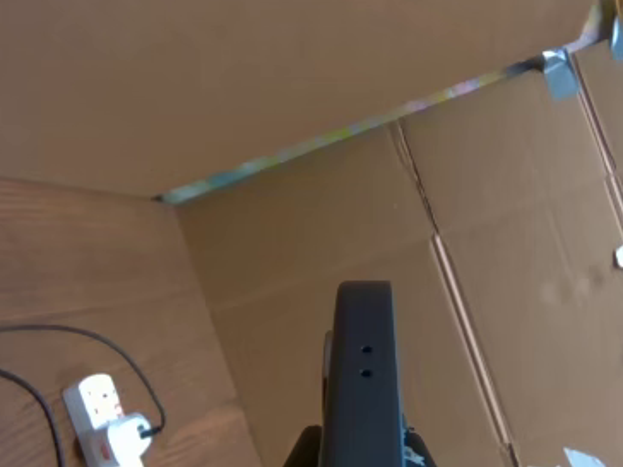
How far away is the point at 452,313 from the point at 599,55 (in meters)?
0.50

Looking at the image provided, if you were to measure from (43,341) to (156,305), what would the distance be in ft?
0.80

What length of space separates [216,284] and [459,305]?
1.448 ft

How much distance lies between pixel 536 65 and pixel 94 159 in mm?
698

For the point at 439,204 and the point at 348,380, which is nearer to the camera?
the point at 348,380

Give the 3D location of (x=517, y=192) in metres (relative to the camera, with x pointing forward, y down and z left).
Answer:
(0.910, -0.070, -0.349)

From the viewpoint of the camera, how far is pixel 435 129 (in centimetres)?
94.6

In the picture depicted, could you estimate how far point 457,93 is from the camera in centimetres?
94.1

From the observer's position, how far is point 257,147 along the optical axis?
35.95 inches

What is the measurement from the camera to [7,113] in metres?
0.56

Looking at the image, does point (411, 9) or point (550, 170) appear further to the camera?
point (550, 170)

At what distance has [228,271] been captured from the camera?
103.8cm

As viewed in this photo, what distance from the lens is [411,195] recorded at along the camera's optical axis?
95.2 centimetres

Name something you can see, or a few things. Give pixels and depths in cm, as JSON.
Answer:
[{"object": "cardboard wall", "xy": [507, 259], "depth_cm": 91.0}, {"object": "phone", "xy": [367, 402], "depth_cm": 8.2}]

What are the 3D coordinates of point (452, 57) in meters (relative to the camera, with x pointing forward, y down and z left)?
(0.778, -0.249, -0.201)

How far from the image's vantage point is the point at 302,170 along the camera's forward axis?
1004 mm

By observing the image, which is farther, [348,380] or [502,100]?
[502,100]

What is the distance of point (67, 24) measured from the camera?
45.6cm
